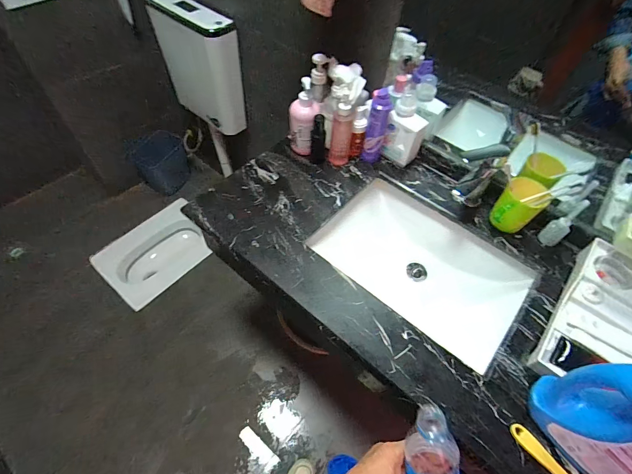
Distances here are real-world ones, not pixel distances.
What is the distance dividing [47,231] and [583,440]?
1.70m

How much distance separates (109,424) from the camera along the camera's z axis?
103.3 centimetres

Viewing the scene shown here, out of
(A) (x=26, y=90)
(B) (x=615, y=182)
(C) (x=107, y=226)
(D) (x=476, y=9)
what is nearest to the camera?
(B) (x=615, y=182)

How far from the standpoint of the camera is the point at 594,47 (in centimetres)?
104.4

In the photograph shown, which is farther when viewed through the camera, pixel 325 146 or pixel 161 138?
pixel 161 138

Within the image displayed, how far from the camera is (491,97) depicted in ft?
3.24

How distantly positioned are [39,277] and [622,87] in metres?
2.05

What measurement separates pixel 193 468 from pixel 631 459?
1096mm

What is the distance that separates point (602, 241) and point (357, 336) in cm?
51.4

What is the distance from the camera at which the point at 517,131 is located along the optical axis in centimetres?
69.2

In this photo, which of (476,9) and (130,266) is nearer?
(476,9)

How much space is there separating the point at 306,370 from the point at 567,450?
34.78 inches

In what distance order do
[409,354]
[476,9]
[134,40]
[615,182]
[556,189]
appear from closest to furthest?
1. [409,354]
2. [556,189]
3. [615,182]
4. [476,9]
5. [134,40]

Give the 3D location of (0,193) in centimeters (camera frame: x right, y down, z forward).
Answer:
(-113.4, -15.7, 119.1)

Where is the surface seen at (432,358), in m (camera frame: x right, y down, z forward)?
(0.206, 0.214, 0.577)

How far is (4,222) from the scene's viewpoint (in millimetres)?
1204

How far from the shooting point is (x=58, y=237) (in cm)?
134.5

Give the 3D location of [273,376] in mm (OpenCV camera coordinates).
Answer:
(-157, 518, 1221)

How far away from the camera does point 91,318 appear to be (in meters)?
1.25

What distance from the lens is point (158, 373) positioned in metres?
1.14

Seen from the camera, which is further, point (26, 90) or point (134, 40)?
point (134, 40)

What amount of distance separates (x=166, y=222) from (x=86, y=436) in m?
0.90

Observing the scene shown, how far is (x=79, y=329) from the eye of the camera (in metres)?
1.20
